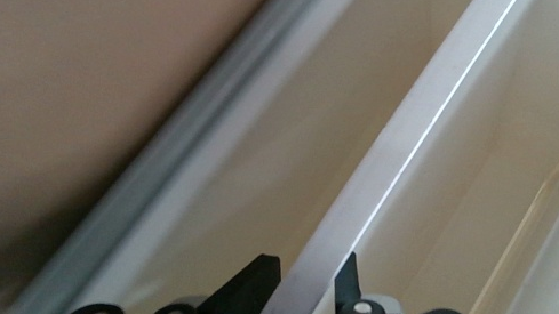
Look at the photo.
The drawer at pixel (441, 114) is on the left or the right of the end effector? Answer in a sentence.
Horizontally, the drawer at pixel (441, 114) is offset from the gripper to the right.
